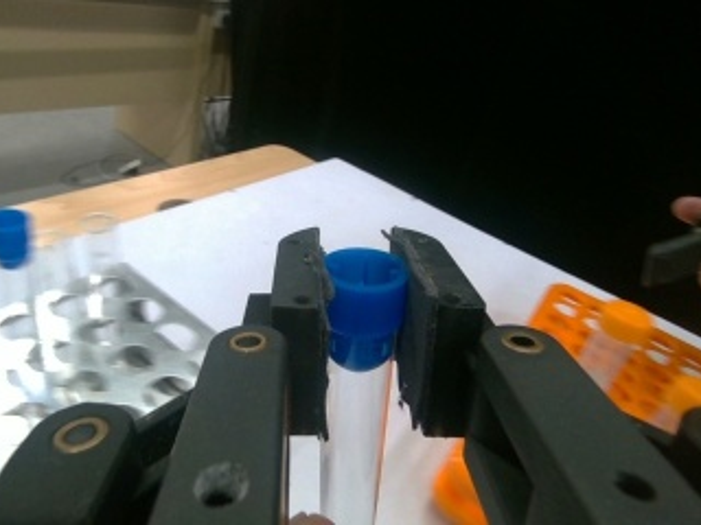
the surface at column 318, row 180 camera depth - 57.9 centimetres.
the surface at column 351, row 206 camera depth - 54.1 centimetres.
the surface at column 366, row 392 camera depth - 10.4 centimetres.
